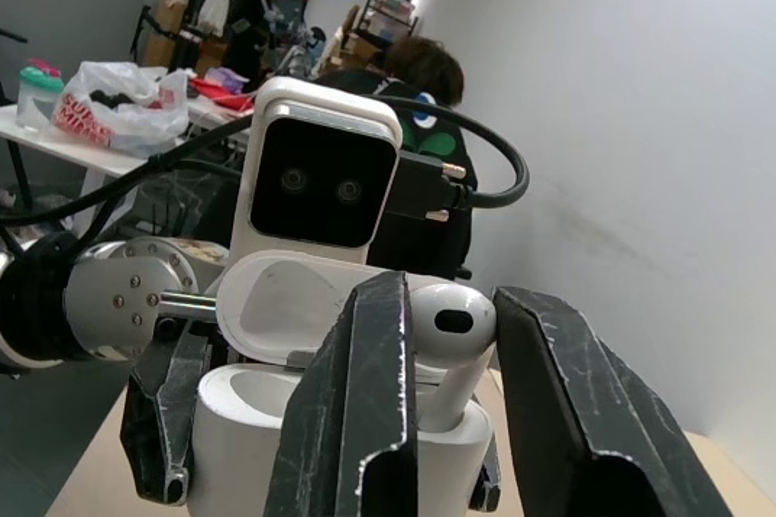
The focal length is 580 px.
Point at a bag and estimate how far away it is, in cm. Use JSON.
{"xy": [112, 104], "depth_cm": 134.8}
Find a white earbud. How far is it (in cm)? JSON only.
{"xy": [453, 316], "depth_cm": 9.3}
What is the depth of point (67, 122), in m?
1.29
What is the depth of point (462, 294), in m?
0.10
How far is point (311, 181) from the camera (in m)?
0.17
